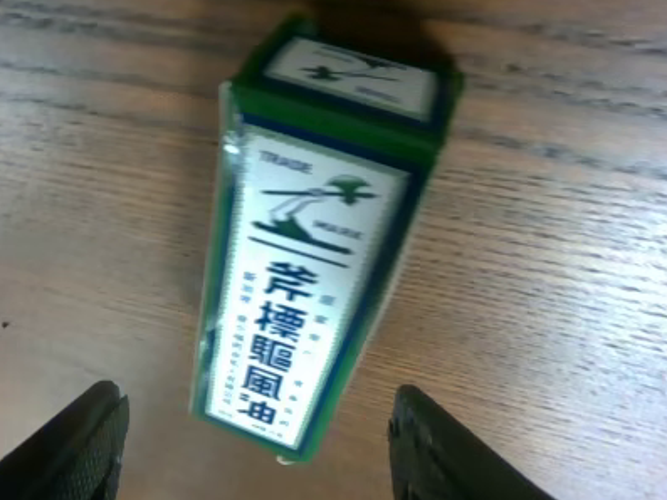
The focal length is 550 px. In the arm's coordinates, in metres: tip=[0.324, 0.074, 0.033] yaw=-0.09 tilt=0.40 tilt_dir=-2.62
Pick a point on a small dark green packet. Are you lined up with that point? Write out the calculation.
Small dark green packet: at (335, 113)
Spot straight below the gripper: (277, 347)
Offset right in the image ≈ 0.006 m
Offset up in the image ≈ 0.052 m
Image right, in the arm's axes = (cos(yaw), sin(yaw)) = (cos(-0.09), sin(-0.09)) = (0.996, -0.090)
Image up, in the arm's axes = (-sin(yaw), cos(yaw)) = (0.090, 0.996)
Move = offset right · image right + offset up · image up = 0.006 · (0.996, -0.090) + 0.052 · (0.090, 0.996) = (0.011, 0.051) m
New position = tip + move = (0.324, 0.074) + (0.011, 0.051) = (0.335, 0.125) m
Distance to move = √(0.011² + 0.051²) = 0.052 m
Lined up (within 0.02 m)? 0.052 ≥ 0.02, so no
